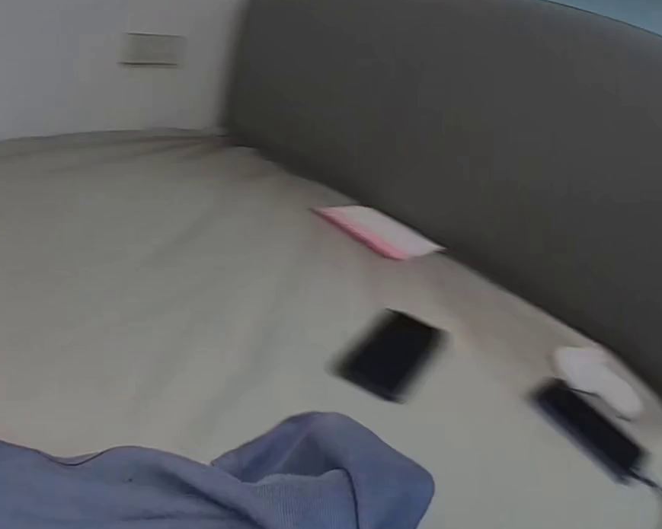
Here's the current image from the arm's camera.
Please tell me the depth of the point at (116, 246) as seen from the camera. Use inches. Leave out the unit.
20.5
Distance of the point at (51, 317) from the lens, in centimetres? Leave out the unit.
37.1
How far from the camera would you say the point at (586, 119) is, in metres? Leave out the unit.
0.556
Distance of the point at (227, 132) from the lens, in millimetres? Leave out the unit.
1170
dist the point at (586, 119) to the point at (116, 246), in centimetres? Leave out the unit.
67.7
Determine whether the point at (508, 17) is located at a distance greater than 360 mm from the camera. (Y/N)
Y
